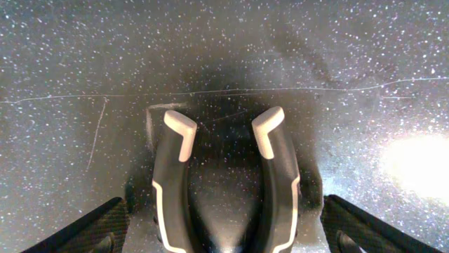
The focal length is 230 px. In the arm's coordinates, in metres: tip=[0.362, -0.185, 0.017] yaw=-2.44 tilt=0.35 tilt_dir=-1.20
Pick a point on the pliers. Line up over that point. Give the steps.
Pliers: at (175, 175)
Where the gripper would land: (219, 206)
Gap right in the picture ≈ -0.016 m
Gap up in the picture ≈ 0.020 m
Picture right, in the arm's axes = (cos(yaw), sin(yaw)) = (cos(-2.44), sin(-2.44)) = (-0.764, -0.645)
Picture up, in the arm's axes = (-sin(yaw), cos(yaw)) = (0.645, -0.764)
Move = gap right × picture right + gap up × picture up = -0.016 × (-0.764, -0.645) + 0.020 × (0.645, -0.764) = (0.025, -0.005) m
New position = tip + move = (0.362, -0.185) + (0.025, -0.005) = (0.387, -0.190) m
Distance to move = √(0.025² + (-0.005)²) = 0.025 m
Lined up before the move (within 0.02 m)? 0.025 ≥ 0.02, so no
